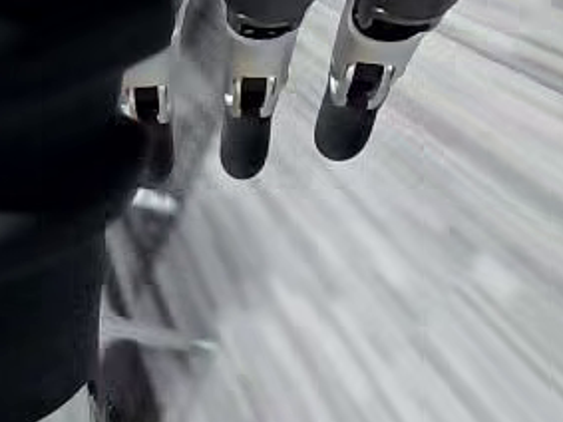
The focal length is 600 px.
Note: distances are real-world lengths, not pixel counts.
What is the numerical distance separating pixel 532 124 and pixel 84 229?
38.16 inches

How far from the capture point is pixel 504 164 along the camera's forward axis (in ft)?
3.16

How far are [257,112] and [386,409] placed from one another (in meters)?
0.92

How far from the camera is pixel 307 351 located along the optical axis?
122.2 cm

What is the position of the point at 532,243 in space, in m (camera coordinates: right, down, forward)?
(0.322, 0.049, 0.887)

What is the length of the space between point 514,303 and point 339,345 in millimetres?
355

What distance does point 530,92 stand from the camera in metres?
0.97

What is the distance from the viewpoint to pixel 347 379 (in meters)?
1.10

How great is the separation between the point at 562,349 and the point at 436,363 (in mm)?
188

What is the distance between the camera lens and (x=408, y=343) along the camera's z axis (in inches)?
39.58

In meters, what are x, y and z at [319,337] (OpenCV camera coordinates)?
(0.075, 0.247, 1.202)

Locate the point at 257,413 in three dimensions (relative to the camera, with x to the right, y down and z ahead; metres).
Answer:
(-0.046, 0.446, 1.315)

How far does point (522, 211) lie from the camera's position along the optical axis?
3.002 feet

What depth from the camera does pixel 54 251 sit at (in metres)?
0.05

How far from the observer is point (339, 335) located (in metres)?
1.16

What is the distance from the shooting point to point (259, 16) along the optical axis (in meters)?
0.12

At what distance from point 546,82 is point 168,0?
0.98m
